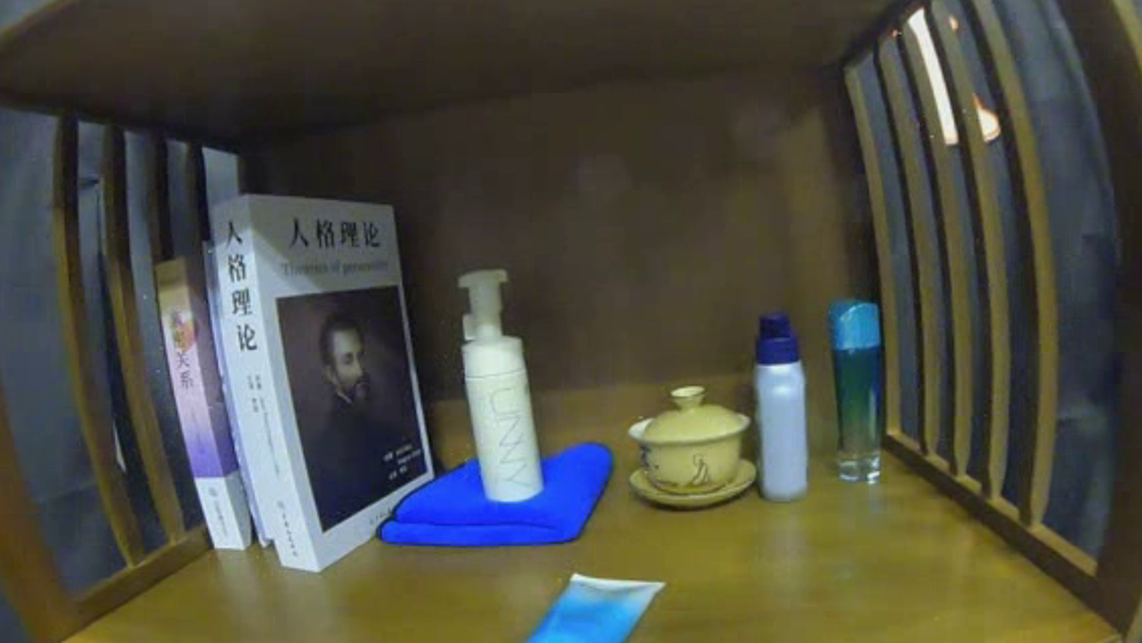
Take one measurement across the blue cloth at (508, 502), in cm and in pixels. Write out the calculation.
Physical size ≈ 15.2 cm
Edges: (386, 522), (602, 488)
Size in the image = sqrt((602 - 386)^2 + (522 - 488)^2) = 219 px
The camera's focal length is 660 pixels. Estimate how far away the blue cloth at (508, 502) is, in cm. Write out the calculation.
Distance from the camera = focal length * physical size / size in the image = 660 * 15.2 / 219 = 45.8 cm
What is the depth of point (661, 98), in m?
0.50
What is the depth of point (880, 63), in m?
0.37
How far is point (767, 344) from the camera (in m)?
0.42
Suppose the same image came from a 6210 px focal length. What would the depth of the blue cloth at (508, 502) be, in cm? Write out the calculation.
Distance from the camera = focal length * physical size / size in the image = 6210 * 15.2 / 219 = 431.0 cm
